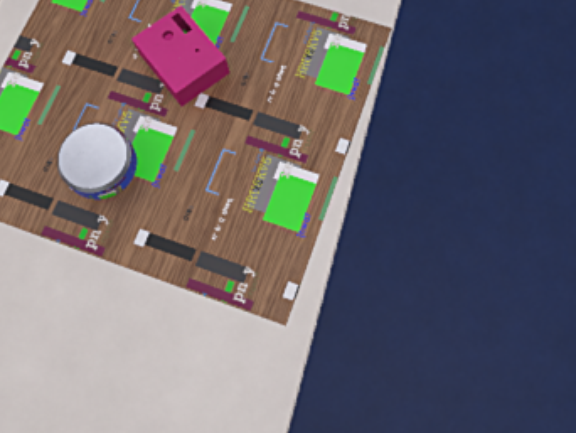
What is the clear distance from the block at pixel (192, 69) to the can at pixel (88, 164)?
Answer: 2.9 inches.
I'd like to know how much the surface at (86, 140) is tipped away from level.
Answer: 0°.
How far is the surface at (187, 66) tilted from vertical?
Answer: 90°.
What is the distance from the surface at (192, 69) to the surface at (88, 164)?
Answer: 6.3 inches.
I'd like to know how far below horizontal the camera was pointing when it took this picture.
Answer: 75°.
